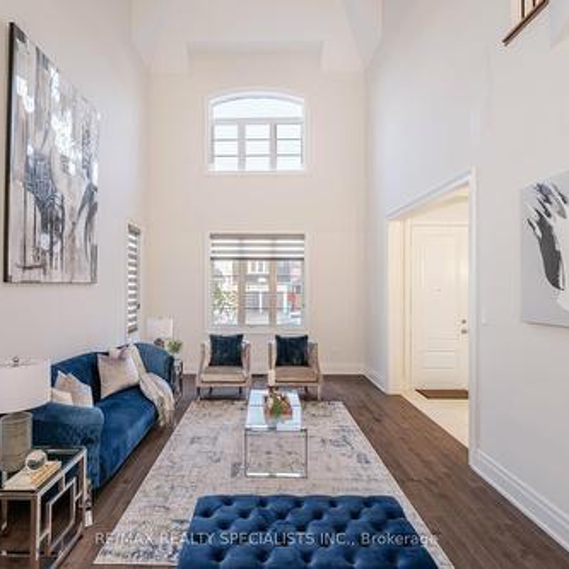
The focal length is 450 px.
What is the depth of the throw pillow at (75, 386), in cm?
368.2
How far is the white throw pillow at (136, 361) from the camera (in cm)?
516.8
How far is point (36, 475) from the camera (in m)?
2.432
